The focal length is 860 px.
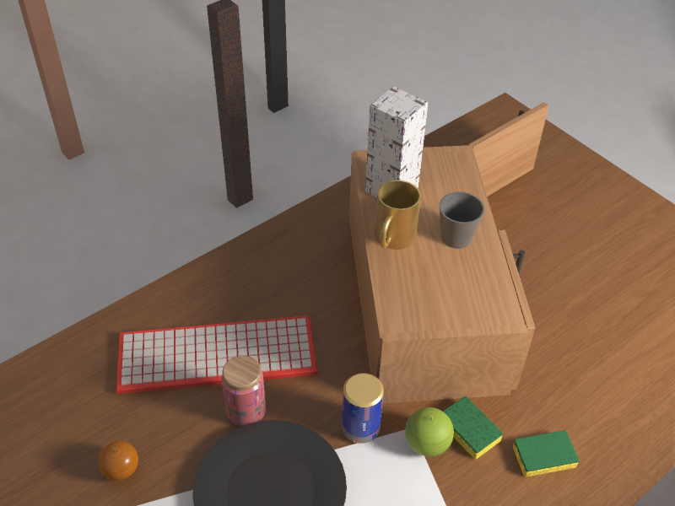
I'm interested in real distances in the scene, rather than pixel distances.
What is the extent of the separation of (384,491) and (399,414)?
0.151 m

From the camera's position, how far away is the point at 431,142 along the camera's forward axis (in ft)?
6.606

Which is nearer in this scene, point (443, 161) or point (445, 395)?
point (445, 395)

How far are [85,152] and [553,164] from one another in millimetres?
1717

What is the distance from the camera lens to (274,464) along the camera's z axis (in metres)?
1.435

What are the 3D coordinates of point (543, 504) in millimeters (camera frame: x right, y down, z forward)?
(336, 411, 1401)

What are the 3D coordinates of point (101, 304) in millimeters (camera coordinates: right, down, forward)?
(-695, 153, 2532)

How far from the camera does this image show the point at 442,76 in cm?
332.7

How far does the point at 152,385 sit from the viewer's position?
152.7cm

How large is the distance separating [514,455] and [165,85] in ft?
7.406

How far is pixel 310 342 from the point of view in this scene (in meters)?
1.597

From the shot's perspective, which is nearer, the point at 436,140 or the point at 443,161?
the point at 443,161

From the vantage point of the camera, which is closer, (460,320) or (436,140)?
(460,320)

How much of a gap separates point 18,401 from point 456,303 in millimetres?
788

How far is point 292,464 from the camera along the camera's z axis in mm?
1436

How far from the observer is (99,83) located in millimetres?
3258

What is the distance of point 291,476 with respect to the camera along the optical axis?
55.91 inches
